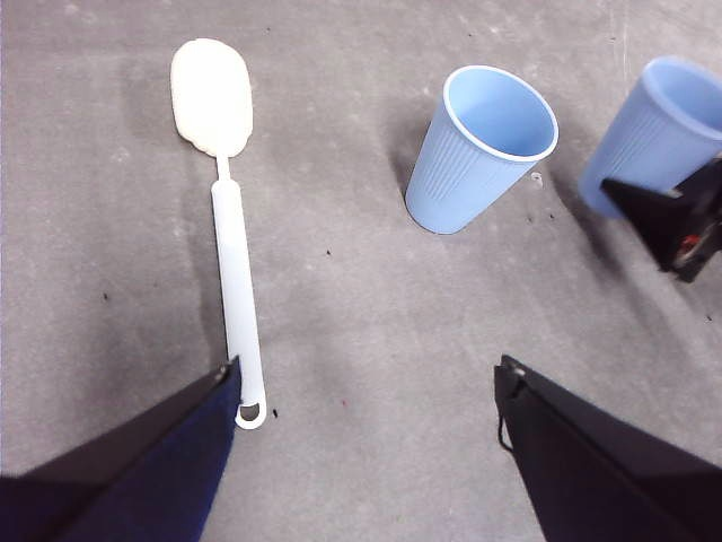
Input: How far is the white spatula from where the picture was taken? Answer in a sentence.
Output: Seen from the camera, the white spatula lies at a depth of 35.9 centimeters.
